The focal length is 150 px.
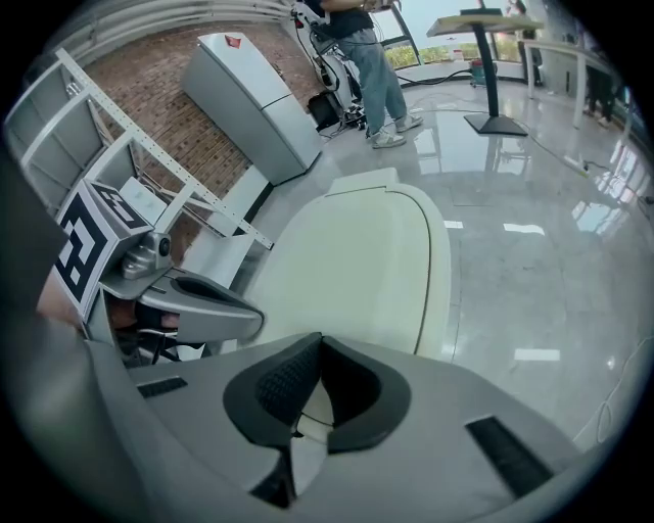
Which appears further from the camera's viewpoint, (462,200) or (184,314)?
(462,200)

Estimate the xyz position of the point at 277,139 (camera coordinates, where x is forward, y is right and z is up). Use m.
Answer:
(1.056, -0.386, 1.010)

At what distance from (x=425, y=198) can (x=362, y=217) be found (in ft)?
0.23

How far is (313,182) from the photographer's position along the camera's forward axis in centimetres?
117.5

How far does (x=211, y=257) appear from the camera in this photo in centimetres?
100.4

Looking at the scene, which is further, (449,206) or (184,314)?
(449,206)

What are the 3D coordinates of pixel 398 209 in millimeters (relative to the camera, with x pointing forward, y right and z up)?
(141, 74, 51)

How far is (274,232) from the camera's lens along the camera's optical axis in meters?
1.09

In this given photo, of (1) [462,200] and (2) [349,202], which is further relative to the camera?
(1) [462,200]

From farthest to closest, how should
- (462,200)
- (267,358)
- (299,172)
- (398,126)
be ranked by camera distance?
(299,172), (398,126), (462,200), (267,358)

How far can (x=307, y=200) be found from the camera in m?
1.07

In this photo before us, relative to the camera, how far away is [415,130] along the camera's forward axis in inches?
34.41

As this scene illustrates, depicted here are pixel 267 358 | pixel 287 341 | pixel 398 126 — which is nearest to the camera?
pixel 267 358

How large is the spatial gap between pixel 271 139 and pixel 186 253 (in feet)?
3.85

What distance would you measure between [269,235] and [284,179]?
75.0cm

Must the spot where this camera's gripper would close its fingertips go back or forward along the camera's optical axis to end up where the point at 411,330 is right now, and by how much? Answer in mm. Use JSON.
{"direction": "back", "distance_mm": 20}

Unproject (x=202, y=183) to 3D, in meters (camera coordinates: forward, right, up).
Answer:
(1.066, -1.067, 0.685)

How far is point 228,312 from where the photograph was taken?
0.376 ft

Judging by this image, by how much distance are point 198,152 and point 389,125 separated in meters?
1.76

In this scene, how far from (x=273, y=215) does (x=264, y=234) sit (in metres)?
0.21

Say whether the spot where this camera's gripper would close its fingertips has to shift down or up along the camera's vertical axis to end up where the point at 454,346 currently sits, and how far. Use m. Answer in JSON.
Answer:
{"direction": "down", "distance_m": 0.180}

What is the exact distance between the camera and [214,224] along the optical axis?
1144mm

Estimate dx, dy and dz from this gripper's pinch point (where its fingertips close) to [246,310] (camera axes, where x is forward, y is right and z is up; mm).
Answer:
(28, -67, 6)

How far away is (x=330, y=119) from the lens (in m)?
1.94

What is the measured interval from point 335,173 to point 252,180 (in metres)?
0.94

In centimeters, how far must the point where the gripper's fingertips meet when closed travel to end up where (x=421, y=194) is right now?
16.9

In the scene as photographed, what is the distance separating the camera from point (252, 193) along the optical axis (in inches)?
57.07
